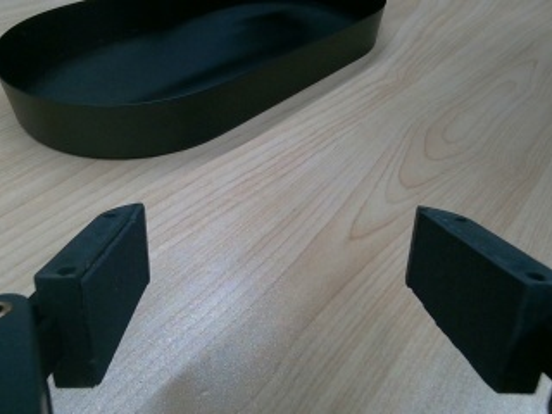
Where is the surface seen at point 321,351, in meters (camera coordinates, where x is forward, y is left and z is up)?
(0.124, -0.015, -0.047)

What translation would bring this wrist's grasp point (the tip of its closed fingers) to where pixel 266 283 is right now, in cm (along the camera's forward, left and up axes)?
(2.7, 0.3, -2.2)

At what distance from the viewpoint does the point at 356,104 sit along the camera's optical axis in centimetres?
23.8

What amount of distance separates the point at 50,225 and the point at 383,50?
0.877 feet

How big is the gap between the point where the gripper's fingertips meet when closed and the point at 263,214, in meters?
0.052

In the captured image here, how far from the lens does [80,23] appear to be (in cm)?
25.2

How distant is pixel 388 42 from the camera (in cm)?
31.4

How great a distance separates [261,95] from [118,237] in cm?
15.8

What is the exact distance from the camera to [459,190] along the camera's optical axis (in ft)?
0.613

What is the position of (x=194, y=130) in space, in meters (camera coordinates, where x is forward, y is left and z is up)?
(0.189, 0.042, 0.040)

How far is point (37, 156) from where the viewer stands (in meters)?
0.180

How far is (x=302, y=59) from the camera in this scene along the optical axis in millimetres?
229

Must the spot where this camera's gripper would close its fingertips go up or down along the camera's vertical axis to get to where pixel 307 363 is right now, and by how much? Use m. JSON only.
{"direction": "down", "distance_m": 0.044}

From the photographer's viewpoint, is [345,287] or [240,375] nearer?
[240,375]

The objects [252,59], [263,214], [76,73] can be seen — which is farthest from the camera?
[252,59]

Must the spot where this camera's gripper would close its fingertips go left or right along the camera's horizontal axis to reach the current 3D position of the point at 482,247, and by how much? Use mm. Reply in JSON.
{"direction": "right", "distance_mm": 41}

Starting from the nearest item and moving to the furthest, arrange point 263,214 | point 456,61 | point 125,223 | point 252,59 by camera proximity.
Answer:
point 125,223, point 263,214, point 252,59, point 456,61

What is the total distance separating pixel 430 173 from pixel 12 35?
24.7 centimetres

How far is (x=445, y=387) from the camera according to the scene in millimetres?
120

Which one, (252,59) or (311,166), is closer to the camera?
(311,166)

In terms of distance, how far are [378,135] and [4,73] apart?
20.9 cm

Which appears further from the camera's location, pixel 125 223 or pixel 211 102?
pixel 211 102

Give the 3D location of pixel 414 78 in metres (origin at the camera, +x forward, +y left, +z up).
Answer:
(0.269, -0.096, 0.090)

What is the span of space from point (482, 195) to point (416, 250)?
0.362ft

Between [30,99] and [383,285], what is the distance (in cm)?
17.6

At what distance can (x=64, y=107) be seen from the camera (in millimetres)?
161

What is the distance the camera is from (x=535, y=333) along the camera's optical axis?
68mm
